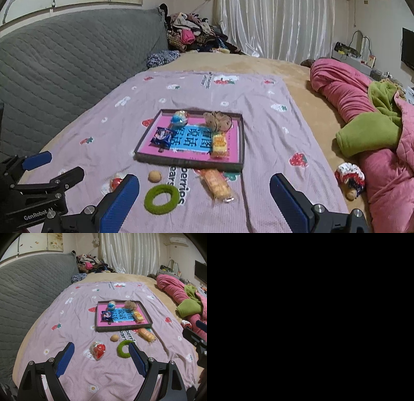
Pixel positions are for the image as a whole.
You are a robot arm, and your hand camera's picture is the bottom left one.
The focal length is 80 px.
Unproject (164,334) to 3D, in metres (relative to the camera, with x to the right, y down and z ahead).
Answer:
(0.338, 0.067, 0.330)

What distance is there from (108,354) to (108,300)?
0.397 meters

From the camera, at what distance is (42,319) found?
45.2cm

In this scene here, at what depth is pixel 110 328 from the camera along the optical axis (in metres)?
0.384

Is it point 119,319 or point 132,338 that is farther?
point 119,319

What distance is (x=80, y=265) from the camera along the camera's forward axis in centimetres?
144.7

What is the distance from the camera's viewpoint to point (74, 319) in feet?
1.483

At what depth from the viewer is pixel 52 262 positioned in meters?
0.641

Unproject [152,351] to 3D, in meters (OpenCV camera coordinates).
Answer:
(0.215, 0.127, 0.276)

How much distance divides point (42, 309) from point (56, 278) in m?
0.460

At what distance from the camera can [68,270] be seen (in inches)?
39.82

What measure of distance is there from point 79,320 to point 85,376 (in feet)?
1.000

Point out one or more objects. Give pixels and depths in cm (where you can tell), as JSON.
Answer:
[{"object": "green ring", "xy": [124, 350]}, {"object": "blue ball", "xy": [111, 304], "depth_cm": 47.6}, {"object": "orange wrapped snack", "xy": [147, 334], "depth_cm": 32.1}, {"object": "yellow wrapped snack", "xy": [139, 315], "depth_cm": 42.1}, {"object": "red-and-white packet", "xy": [98, 349], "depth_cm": 27.4}, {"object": "tray", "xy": [123, 328], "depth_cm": 38.4}]

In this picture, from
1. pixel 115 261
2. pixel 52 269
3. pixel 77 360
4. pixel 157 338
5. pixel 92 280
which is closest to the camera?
pixel 77 360

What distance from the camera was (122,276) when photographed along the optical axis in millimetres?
1180

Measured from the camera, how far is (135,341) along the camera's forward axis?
327 millimetres

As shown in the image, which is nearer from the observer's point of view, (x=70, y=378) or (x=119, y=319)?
(x=70, y=378)

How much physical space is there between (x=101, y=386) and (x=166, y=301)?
857 mm
